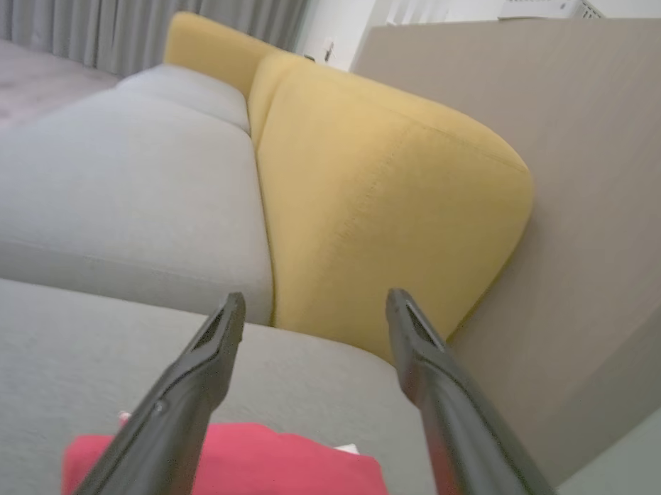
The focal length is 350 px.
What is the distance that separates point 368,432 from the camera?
0.35m

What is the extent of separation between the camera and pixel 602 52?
549 millimetres

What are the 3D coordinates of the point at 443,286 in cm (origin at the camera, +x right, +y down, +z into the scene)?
(17.7, 6.3, 55.8)

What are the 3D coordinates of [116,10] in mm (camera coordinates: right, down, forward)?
(-1707, -1904, 2772)

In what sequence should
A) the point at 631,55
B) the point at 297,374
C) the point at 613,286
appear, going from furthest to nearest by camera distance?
1. the point at 631,55
2. the point at 613,286
3. the point at 297,374

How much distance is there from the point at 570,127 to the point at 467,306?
32.0 centimetres

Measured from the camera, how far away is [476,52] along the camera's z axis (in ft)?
2.71

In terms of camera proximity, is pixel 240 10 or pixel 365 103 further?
pixel 240 10

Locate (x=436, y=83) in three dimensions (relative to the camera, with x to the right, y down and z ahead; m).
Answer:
(0.274, -0.424, 0.950)

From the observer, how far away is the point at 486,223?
0.51 m

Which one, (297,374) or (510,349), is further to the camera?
(510,349)

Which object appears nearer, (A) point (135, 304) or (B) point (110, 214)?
(A) point (135, 304)

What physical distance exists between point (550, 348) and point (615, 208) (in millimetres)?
208

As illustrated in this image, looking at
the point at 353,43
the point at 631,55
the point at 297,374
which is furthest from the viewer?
the point at 353,43

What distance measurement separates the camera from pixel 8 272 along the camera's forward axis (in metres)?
0.42

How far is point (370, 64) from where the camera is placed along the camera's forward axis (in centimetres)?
142.6

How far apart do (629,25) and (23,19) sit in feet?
12.54

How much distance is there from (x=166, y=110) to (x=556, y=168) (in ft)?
3.68

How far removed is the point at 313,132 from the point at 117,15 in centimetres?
314.5

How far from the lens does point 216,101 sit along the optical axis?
1680 millimetres

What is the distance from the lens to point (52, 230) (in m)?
0.46

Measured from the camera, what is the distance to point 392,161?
46.6cm

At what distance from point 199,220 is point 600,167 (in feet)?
2.06
